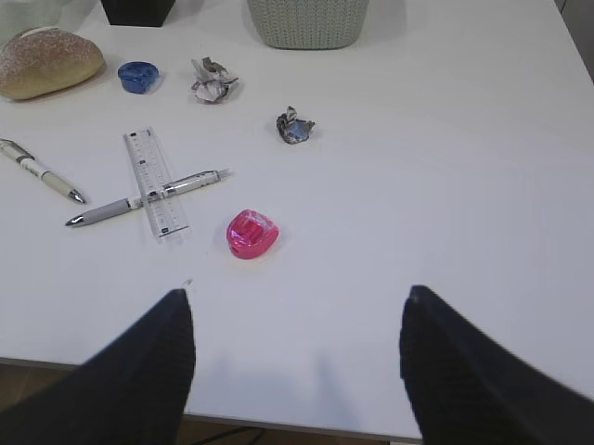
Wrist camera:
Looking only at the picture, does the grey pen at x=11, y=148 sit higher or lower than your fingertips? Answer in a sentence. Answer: The grey pen at x=11, y=148 is higher in the picture.
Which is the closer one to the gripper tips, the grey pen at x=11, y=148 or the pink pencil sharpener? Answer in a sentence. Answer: Pretty sure it's the pink pencil sharpener.
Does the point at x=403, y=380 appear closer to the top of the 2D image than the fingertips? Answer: No.
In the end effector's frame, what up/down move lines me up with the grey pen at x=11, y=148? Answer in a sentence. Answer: Go 65 mm down.
